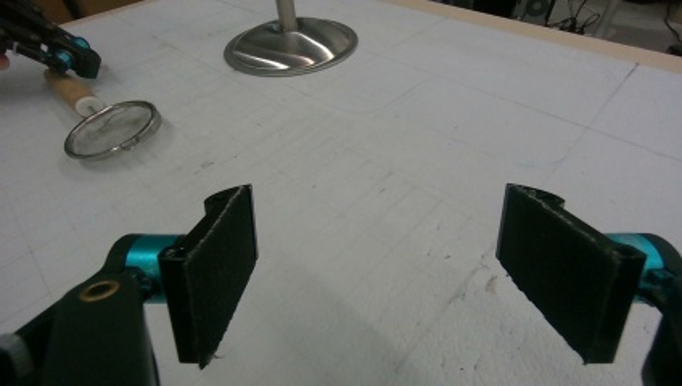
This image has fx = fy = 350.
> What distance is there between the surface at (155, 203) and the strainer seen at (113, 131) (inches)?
4.4 in.
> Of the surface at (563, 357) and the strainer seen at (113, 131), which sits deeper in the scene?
The strainer seen at (113, 131).
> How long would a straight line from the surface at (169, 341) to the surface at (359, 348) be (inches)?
3.5 in.
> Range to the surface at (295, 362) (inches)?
6.0 in.
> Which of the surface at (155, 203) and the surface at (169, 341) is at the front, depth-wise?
The surface at (169, 341).
